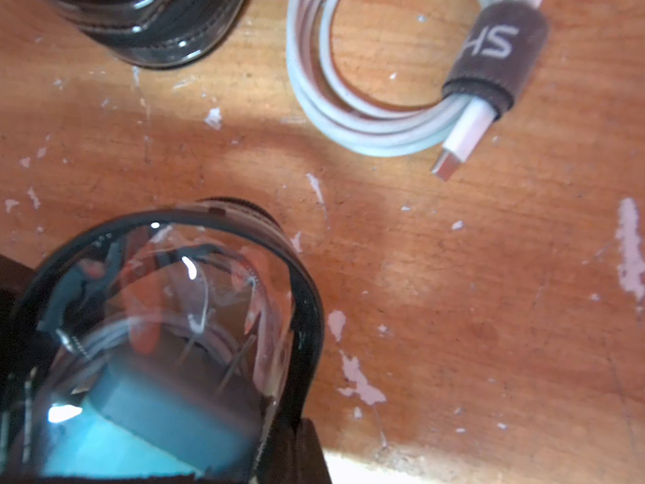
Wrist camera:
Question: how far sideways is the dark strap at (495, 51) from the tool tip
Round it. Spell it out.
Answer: five centimetres to the right

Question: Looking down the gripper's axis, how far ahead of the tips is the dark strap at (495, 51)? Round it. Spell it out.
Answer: four centimetres

